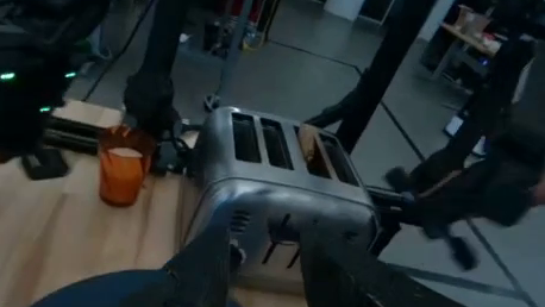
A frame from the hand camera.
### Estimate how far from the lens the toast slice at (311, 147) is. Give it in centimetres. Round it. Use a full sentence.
From where the picture was taken, the toast slice at (311, 147) is about 61 centimetres away.

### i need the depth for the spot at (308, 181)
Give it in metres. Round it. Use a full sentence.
The z-distance from the camera to the spot at (308, 181) is 0.54 metres.

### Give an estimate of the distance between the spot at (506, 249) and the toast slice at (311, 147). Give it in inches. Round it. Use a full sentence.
The direct distance between the spot at (506, 249) and the toast slice at (311, 147) works out to 106 inches.

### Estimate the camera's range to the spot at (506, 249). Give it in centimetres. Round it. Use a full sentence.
From where the picture was taken, the spot at (506, 249) is about 272 centimetres away.

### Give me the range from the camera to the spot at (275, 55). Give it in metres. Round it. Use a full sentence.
The distance from the camera to the spot at (275, 55) is 4.49 metres.

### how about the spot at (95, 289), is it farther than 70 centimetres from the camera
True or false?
false

